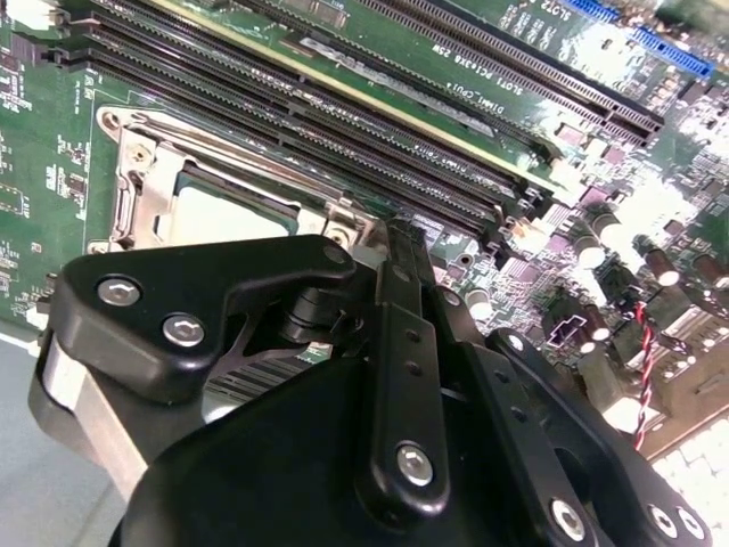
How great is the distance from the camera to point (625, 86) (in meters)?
0.12

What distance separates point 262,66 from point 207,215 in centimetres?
5.2

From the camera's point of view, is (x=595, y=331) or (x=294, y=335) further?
(x=595, y=331)

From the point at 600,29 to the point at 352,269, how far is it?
0.09 m

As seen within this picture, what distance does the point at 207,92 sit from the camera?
134 mm

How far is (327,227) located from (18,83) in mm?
107

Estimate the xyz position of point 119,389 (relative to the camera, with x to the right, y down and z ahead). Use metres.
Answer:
(-0.039, 0.019, 0.071)

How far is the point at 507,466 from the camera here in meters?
0.07

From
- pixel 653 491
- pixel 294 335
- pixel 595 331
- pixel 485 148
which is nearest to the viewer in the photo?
pixel 653 491

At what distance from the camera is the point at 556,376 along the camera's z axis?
0.11 m

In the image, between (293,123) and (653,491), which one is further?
(293,123)

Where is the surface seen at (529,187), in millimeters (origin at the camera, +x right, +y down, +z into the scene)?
(47, -23, 127)

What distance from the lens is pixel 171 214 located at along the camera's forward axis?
0.504ft

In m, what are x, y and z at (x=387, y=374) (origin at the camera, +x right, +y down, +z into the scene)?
(0.004, 0.019, 0.080)

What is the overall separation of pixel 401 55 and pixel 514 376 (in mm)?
89

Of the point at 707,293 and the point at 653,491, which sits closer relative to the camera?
the point at 653,491

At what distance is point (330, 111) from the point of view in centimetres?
13.2

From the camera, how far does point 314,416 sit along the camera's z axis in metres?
0.07

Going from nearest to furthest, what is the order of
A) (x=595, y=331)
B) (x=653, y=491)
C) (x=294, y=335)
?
(x=653, y=491)
(x=294, y=335)
(x=595, y=331)

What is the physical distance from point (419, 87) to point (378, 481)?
0.344 feet

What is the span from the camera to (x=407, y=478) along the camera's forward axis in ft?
0.20

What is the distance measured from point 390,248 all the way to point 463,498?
0.277 ft

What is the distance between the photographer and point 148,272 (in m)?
0.08
